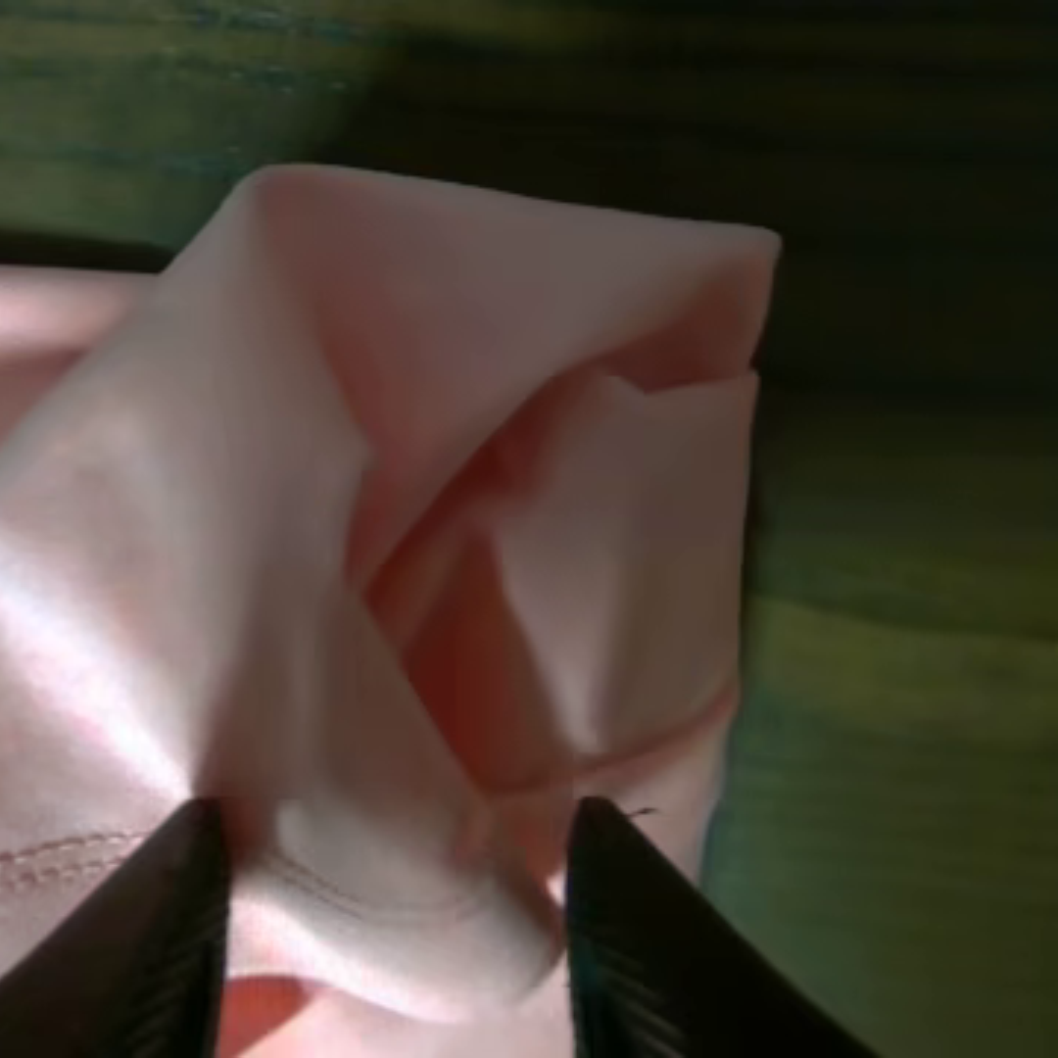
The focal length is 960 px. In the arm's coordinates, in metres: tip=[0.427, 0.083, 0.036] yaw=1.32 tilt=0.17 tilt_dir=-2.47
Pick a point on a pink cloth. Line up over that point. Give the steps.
Pink cloth: at (254, 527)
Spot straight below the gripper: (397, 875)
Offset right in the picture ~ -0.014 m
Offset up in the picture ~ 0.036 m
Picture right, in the arm's axes = (cos(yaw), sin(yaw)) = (cos(1.32), sin(1.32)) = (0.248, 0.969)
Picture up, in the arm's axes = (-sin(yaw), cos(yaw)) = (-0.969, 0.248)
Move = offset right * picture right + offset up * picture up = -0.014 * (0.248, 0.969) + 0.036 * (-0.969, 0.248) = (-0.038, -0.005) m
Target = tip + move = (0.427, 0.083) + (-0.038, -0.005) = (0.389, 0.078) m
Length of the move = sqrt((-0.038)**2 + (-0.005)**2) = 0.038 m
Lined up to begin with (within 0.02 m)? 0.038 >= 0.02, so no
